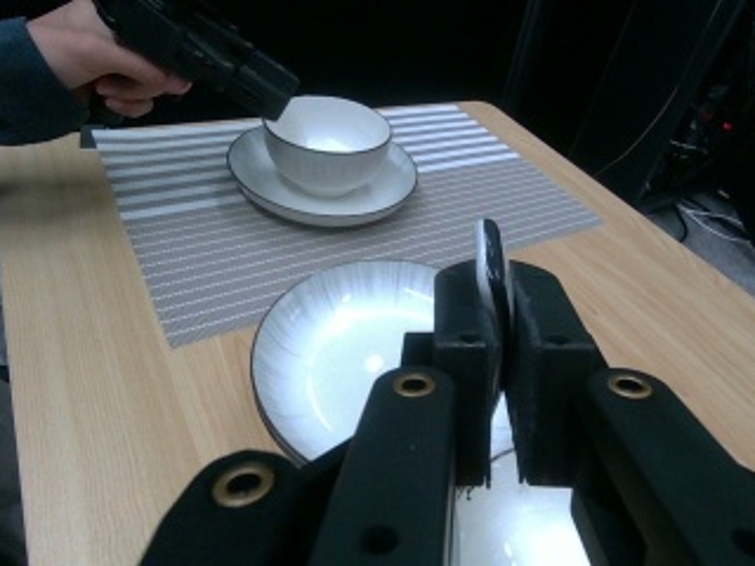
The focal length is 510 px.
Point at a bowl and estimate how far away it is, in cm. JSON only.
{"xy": [329, 137], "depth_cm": 51.3}
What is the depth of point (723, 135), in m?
1.92
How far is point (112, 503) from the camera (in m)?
0.26
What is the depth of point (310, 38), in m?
1.39
